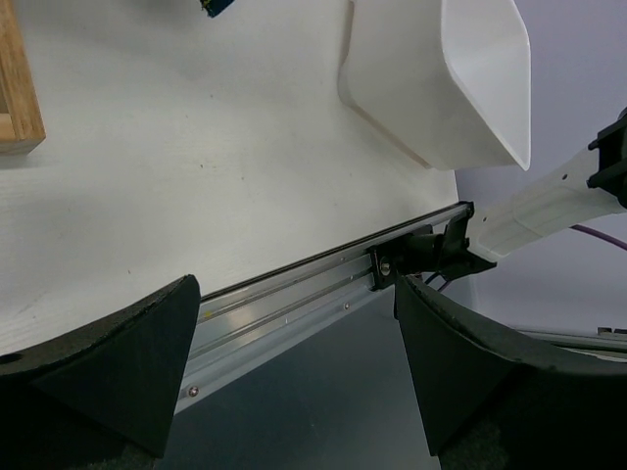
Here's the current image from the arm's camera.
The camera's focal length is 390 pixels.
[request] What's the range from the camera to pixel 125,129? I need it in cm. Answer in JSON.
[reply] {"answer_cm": 33}
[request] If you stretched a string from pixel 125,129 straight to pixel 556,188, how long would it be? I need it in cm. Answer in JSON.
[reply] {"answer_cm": 43}
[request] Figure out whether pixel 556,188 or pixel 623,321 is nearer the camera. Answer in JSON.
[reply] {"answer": "pixel 556,188"}
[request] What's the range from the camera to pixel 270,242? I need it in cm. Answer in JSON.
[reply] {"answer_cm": 44}
